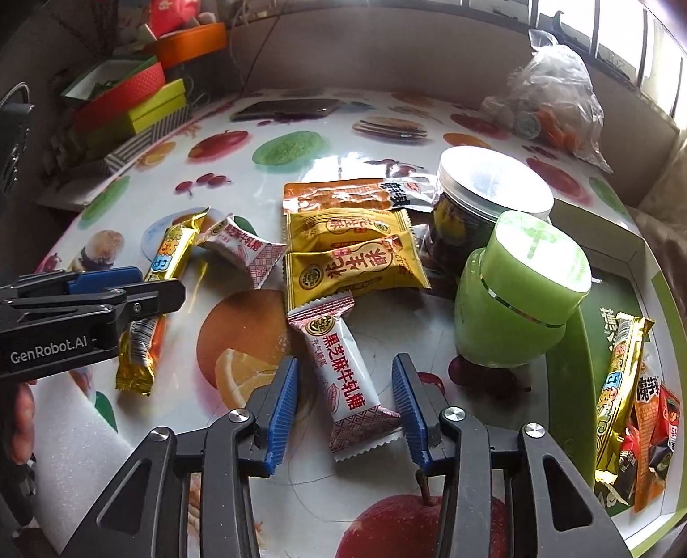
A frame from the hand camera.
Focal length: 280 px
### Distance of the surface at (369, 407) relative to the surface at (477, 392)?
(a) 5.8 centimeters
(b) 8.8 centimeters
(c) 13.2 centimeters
a

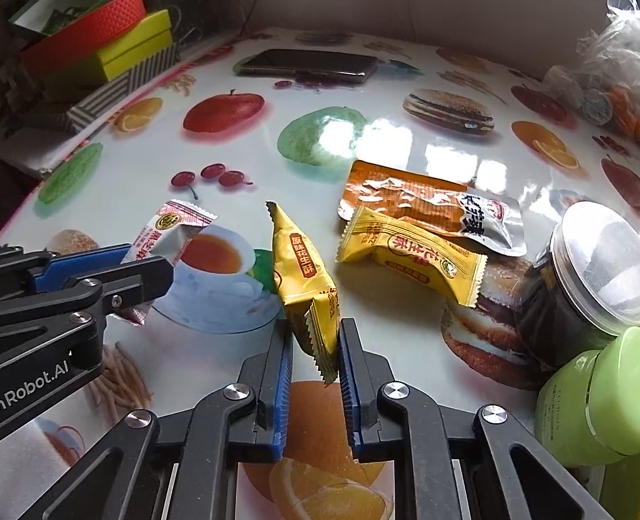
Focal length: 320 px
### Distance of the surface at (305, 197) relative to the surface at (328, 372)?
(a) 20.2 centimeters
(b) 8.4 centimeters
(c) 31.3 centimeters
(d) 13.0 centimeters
d

